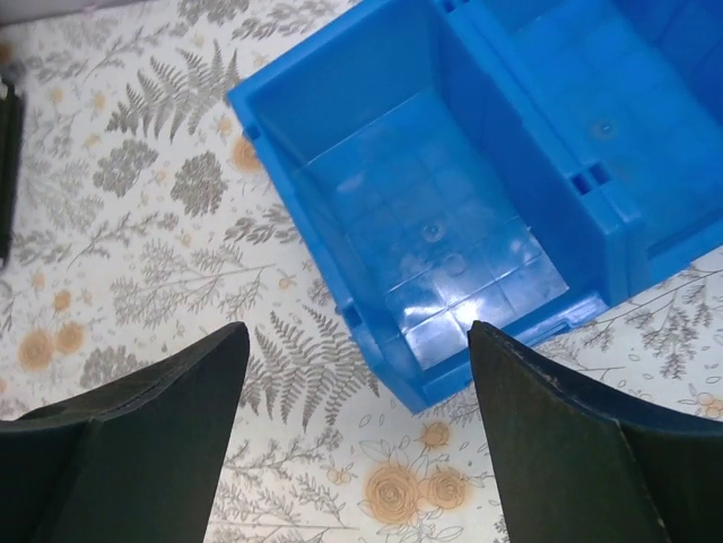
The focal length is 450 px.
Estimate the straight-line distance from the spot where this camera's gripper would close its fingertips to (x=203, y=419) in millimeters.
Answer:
58

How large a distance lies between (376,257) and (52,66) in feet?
1.40

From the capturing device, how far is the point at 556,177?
0.24 metres

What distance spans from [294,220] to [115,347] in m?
0.26

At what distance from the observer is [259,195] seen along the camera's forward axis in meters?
0.40

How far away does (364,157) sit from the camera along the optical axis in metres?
0.38

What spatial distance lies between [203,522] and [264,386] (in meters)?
0.27

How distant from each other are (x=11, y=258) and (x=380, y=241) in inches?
15.21

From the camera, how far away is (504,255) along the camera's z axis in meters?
0.34

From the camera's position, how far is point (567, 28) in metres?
0.36

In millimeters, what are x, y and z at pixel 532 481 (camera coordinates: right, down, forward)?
(37, 44, 95)

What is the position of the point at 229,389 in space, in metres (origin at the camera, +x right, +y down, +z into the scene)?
(-0.038, 0.033, 0.129)

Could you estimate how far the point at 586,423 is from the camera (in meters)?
0.07

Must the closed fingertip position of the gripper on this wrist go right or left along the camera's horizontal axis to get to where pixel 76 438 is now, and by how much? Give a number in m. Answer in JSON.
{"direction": "left", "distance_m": 0.038}

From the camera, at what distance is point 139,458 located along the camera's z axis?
3.08 inches

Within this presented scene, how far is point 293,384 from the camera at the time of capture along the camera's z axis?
1.199 feet

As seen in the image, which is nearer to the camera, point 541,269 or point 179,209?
point 541,269

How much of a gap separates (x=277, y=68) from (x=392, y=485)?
1.008 feet

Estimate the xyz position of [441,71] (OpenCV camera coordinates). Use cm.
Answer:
(5.9, -15.3, 33.0)

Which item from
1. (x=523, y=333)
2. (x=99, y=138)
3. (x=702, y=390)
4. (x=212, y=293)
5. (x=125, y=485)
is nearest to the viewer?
(x=125, y=485)

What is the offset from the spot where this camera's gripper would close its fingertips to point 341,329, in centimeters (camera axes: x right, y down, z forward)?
(-1.5, 2.4, 21.4)

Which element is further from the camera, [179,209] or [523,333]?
[179,209]

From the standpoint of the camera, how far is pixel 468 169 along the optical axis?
35.8 cm

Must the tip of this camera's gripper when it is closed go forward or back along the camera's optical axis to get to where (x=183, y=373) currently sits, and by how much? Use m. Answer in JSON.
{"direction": "back", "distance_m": 0.052}

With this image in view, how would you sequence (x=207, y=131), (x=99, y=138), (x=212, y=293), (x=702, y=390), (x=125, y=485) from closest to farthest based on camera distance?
1. (x=125, y=485)
2. (x=702, y=390)
3. (x=212, y=293)
4. (x=207, y=131)
5. (x=99, y=138)

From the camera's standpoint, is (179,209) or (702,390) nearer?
(702,390)

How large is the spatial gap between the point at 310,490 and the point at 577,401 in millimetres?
315
